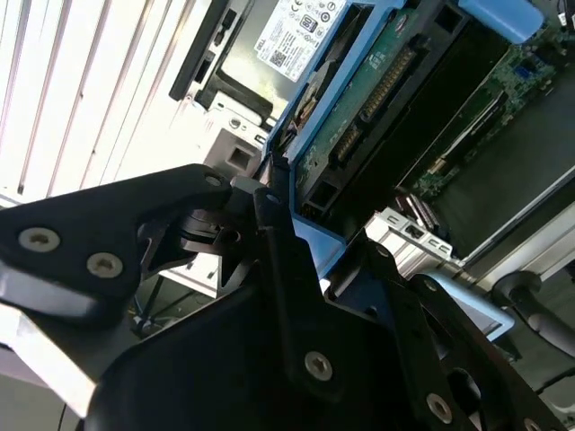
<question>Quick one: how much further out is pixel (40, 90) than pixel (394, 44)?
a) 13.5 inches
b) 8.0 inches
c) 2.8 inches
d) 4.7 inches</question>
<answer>a</answer>
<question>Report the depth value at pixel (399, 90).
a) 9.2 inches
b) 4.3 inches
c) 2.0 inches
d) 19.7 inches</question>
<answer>b</answer>
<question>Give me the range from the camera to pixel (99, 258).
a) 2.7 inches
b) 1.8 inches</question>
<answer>a</answer>
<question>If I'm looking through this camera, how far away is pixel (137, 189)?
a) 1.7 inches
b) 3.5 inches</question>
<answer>b</answer>
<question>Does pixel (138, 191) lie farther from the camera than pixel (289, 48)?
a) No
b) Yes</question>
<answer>a</answer>
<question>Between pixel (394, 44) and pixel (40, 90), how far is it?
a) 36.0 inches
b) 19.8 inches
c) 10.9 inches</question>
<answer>b</answer>
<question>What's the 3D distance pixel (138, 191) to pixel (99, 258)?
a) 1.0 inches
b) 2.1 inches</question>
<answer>a</answer>
